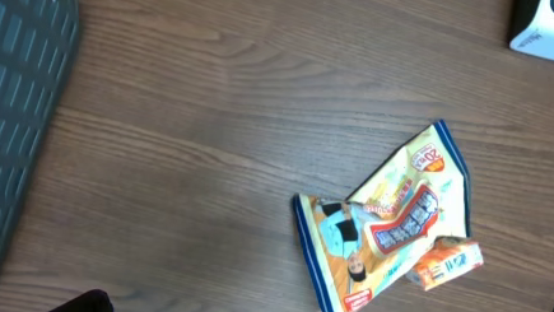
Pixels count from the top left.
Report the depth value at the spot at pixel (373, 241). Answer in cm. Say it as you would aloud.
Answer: forty-one centimetres
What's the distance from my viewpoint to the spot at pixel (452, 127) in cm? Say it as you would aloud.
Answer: forty-seven centimetres
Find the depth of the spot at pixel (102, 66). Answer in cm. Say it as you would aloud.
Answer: forty-five centimetres
